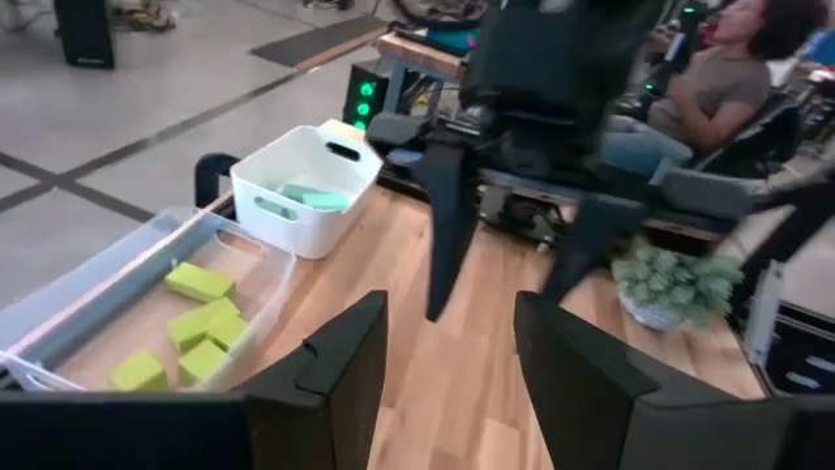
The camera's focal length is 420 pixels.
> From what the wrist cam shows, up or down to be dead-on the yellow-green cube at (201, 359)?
Down
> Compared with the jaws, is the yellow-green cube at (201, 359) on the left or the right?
Left
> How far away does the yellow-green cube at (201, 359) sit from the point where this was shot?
34.4 cm
